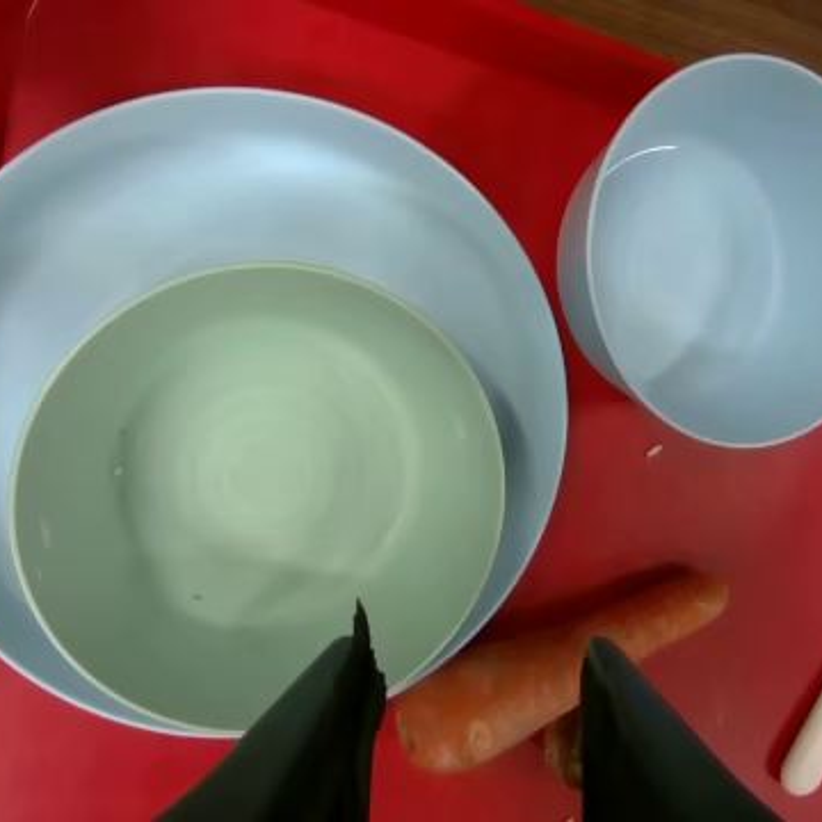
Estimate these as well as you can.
Prompt: With 20 cm more along my pointing direction, would I still be short of the orange carrot at (x=487, y=699)?
1) No 2) Yes
Response: 1)

Prompt: What vertical correction in the tool frame aligns the tool tip with the orange carrot at (x=487, y=699)?
1) down by 10.8 cm 2) up by 10.8 cm
Response: 1)

